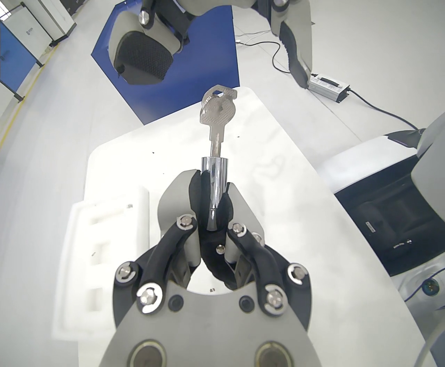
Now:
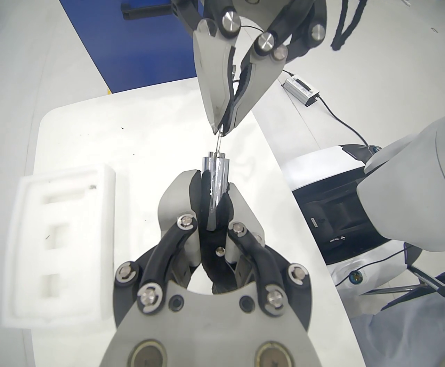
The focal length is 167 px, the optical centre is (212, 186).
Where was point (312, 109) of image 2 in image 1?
[345, 105]
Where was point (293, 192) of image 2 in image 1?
[336, 194]
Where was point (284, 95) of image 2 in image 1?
[310, 97]
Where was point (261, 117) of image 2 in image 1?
[288, 122]
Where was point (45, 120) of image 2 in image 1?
[92, 156]
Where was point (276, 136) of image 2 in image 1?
[309, 139]
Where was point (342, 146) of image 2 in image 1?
[387, 135]
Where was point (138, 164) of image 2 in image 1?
[168, 182]
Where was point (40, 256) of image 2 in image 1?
[87, 271]
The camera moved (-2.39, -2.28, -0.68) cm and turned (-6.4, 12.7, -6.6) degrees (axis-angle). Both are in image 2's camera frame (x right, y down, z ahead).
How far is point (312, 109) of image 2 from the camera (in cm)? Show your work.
Same point in image 1: (345, 105)
Lens distortion: too large to triangulate
Estimated depth ≈ 128.2 cm
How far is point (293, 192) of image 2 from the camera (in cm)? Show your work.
Same point in image 1: (336, 194)
Lens distortion: small
Without the rotation = (336, 194) rotated by (6.4, -12.7, 6.6) degrees = (285, 186)
Shift in x = 285 - 293 = -8 px, too small to triangulate
Estimated depth ≈ 66.7 cm
